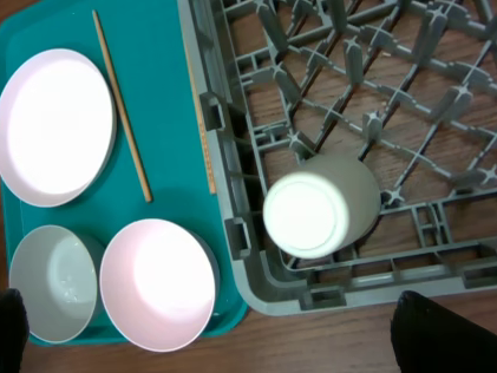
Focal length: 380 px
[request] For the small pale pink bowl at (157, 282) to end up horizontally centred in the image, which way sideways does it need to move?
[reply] right
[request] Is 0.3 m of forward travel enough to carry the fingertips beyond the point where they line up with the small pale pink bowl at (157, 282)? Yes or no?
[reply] yes
